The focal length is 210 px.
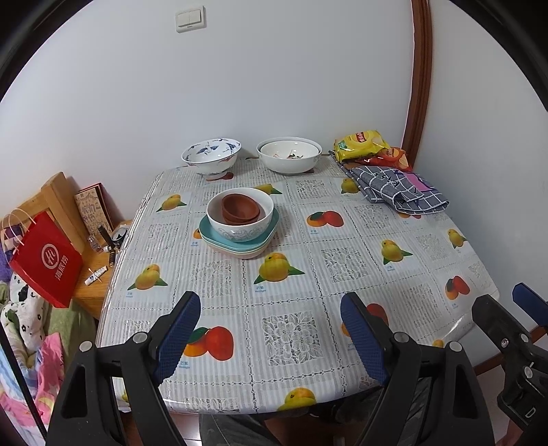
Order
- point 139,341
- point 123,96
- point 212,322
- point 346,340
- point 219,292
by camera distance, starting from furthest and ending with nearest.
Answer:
point 123,96
point 219,292
point 212,322
point 346,340
point 139,341

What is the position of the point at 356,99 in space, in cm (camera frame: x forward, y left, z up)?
(58.5, -30.4, 49.4)

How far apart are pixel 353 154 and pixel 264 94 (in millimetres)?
347

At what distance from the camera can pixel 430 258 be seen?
0.368m

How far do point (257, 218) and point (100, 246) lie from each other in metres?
0.686

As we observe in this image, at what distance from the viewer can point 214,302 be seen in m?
0.323

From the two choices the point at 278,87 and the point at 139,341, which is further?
the point at 278,87

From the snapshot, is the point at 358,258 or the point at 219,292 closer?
the point at 219,292

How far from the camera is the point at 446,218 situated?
460 millimetres

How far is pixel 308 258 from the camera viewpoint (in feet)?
1.263

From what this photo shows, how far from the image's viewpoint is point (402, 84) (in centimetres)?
52.5

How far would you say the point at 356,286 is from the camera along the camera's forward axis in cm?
33.6

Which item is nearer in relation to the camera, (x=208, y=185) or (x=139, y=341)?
(x=139, y=341)

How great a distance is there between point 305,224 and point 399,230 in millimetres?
231

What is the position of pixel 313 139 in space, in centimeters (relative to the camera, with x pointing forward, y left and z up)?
(68.4, -15.2, 35.6)

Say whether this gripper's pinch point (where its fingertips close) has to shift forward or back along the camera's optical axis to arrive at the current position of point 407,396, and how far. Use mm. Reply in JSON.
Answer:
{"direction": "back", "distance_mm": 87}

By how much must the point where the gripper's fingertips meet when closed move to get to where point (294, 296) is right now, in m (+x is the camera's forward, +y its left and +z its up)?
(0.199, -0.039, -0.058)

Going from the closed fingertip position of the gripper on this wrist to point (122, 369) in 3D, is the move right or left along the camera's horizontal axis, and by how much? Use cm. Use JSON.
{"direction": "left", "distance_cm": 5.4}

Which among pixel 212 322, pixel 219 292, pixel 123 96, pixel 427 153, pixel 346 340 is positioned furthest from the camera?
pixel 427 153

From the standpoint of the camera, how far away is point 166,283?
347 mm

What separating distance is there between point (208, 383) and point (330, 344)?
0.183 metres

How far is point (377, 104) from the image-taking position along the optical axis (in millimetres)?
597

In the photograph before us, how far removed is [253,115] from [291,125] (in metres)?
0.134

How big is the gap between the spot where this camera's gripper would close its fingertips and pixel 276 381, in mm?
189

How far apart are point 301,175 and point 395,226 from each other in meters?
0.304

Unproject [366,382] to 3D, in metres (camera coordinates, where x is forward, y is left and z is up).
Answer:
(0.227, -0.138, -0.205)

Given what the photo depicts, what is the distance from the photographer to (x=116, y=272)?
14.11 inches
